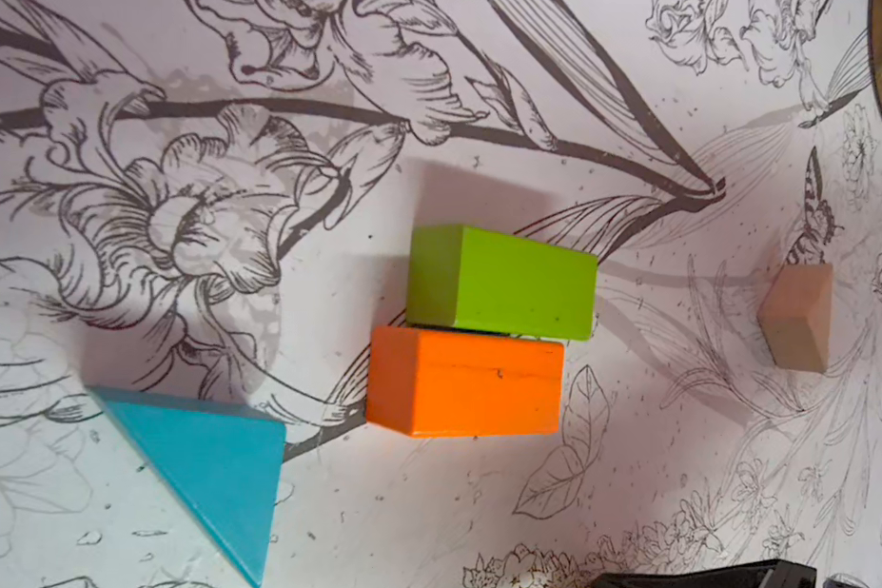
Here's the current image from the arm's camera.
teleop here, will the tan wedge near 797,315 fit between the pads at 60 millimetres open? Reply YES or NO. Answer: YES
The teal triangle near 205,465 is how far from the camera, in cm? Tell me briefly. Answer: The teal triangle near 205,465 is at a depth of 15.1 centimetres.
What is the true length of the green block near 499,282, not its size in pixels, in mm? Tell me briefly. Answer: Tip to tip, the green block near 499,282 measures about 66 millimetres.
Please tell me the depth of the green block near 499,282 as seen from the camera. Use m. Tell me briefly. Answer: The green block near 499,282 sits 0.205 metres from the camera.
